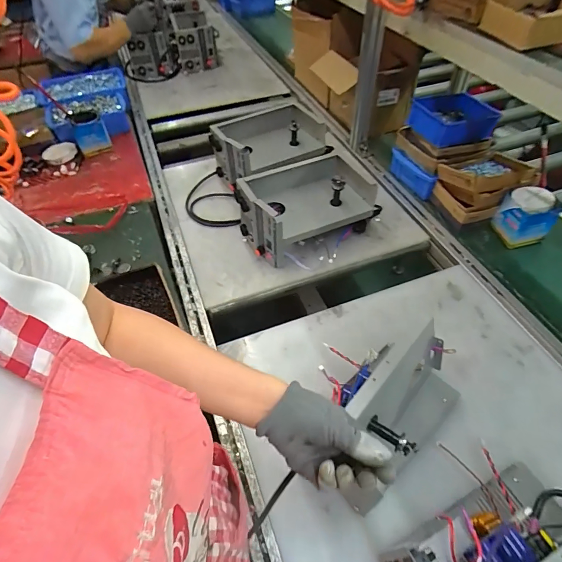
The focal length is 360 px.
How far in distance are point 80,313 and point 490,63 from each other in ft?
2.580

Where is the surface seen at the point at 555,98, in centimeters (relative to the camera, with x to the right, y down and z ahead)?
(42.2, -28.0, 56.1)

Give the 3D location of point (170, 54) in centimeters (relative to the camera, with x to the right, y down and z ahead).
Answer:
(-49.1, -100.9, 164.1)

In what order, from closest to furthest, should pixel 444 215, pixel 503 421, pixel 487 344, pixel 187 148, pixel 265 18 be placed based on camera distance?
pixel 503 421 → pixel 487 344 → pixel 444 215 → pixel 187 148 → pixel 265 18

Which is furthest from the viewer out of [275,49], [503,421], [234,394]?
[275,49]

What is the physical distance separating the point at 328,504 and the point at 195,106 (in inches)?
53.70

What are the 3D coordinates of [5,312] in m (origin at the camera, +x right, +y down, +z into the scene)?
(-0.136, 0.016, 0.177)

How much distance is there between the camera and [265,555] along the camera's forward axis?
51.2 cm

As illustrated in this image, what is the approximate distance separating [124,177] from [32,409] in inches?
41.21

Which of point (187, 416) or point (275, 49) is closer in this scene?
point (187, 416)

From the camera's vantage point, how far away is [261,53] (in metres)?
1.747

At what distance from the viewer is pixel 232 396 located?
36.5cm

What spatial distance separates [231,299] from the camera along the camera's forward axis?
808mm

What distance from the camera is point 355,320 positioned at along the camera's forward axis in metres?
0.769

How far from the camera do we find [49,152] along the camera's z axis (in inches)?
46.36

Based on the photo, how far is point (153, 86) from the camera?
1517mm

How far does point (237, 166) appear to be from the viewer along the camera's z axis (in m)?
0.965

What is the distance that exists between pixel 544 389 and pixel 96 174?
4.082 feet

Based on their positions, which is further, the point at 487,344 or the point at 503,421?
the point at 487,344

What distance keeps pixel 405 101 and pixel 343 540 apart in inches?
48.64

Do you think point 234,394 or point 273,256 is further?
point 273,256

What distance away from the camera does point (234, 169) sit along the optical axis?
985mm
